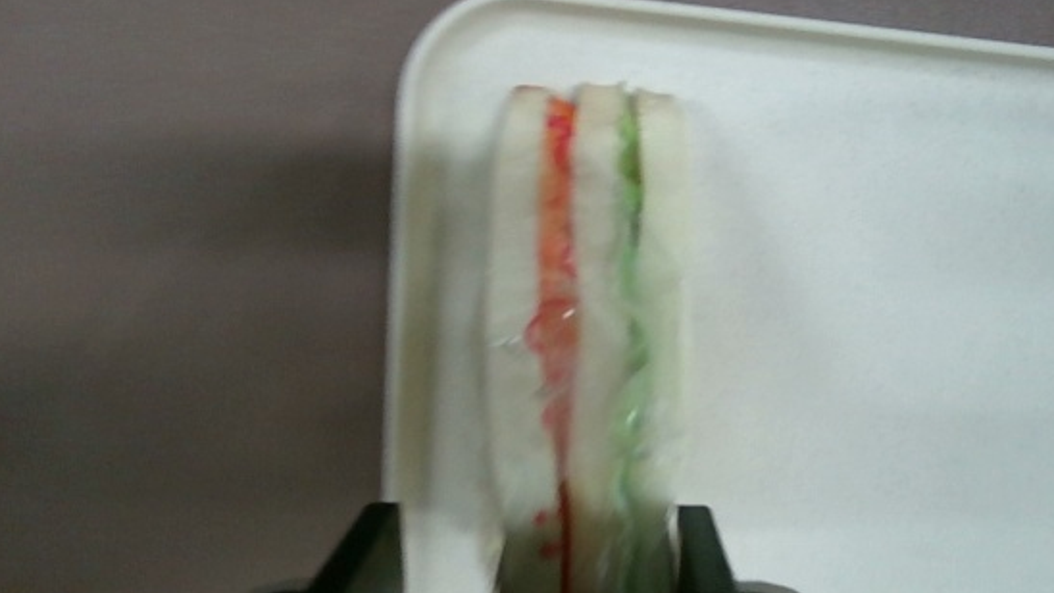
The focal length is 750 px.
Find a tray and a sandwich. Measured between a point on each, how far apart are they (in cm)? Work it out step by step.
Tray: pixel (937, 326), depth ≈ 24.2 cm
Sandwich: pixel (587, 438), depth ≈ 13.9 cm
Difference across the image ≈ 11.4 cm
Depth difference = 24.2 - 13.9 = 10.3 cm
Total distance = √(difference across the image² + depth difference²) = √(11.4² + 10.3²) = 15.4 cm
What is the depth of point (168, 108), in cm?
21.9
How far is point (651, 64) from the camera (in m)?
0.220
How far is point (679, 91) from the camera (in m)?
0.221
